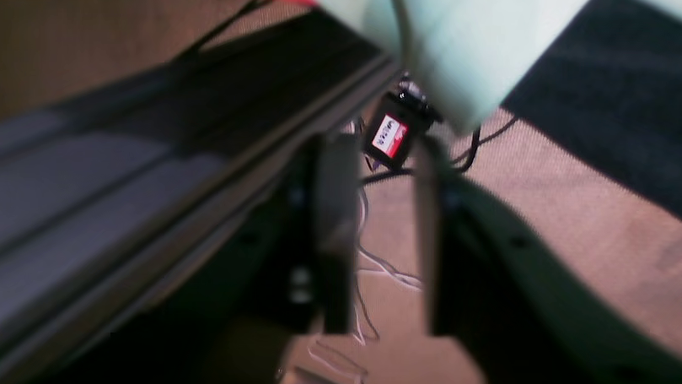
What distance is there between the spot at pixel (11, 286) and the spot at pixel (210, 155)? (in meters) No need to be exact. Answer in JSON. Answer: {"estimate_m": 0.08}
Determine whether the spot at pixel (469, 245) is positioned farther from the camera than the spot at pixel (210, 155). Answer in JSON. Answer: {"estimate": false}
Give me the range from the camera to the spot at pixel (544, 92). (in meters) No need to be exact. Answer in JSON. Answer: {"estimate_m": 0.12}
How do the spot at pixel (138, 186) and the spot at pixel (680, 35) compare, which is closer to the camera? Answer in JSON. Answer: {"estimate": "spot at pixel (680, 35)"}
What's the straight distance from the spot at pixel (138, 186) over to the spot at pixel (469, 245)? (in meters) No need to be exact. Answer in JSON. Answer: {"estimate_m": 0.12}
